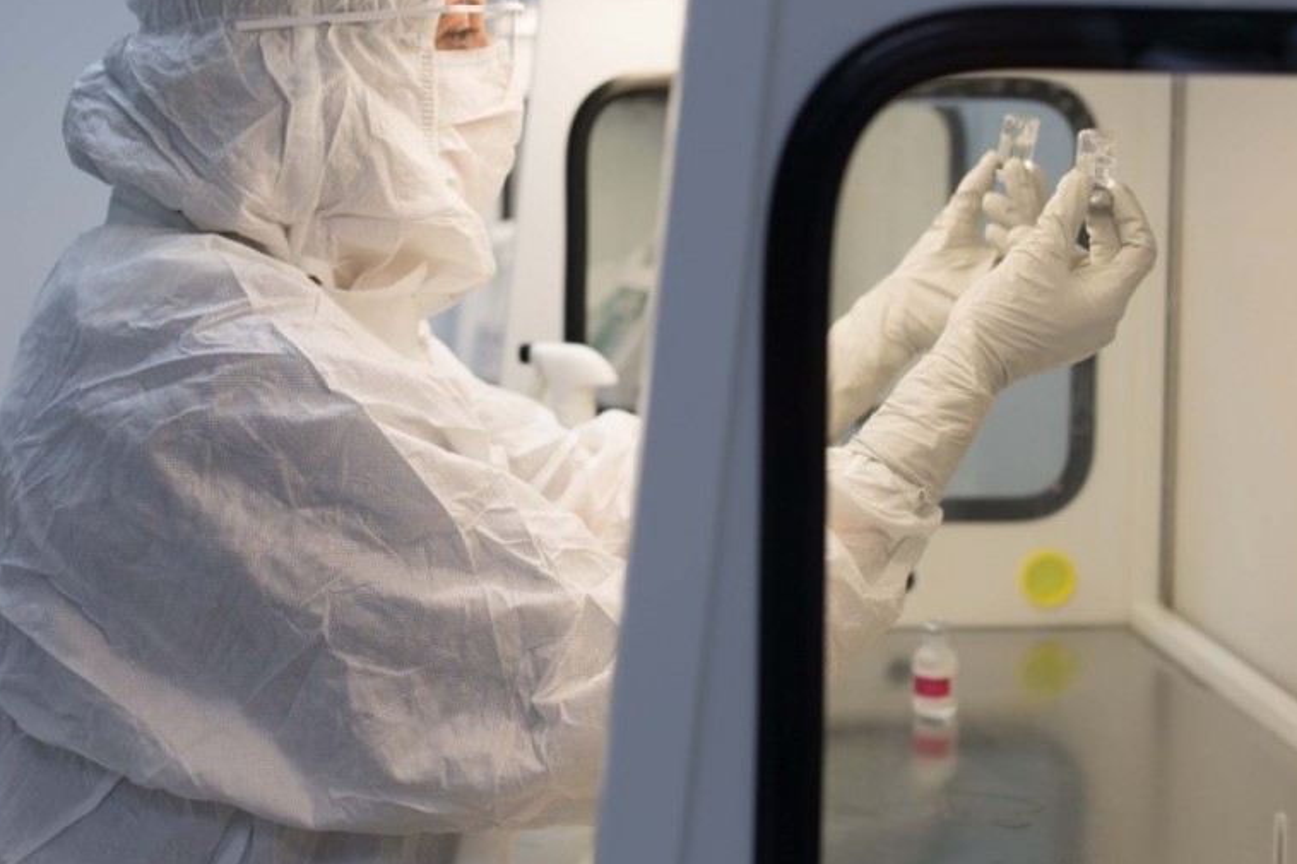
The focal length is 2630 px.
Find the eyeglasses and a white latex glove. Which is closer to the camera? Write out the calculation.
Eyeglasses: at (444, 29), depth ≈ 191.3 cm
White latex glove: at (1013, 331), depth ≈ 151.9 cm
Depths: 151.9 < 191.3
Closer: white latex glove
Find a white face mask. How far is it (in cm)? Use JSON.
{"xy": [478, 118], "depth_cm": 191.4}
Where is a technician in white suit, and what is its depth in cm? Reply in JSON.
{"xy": [343, 467], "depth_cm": 164.8}
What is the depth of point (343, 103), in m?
1.80
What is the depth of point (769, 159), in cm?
127.9
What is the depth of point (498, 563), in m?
1.66
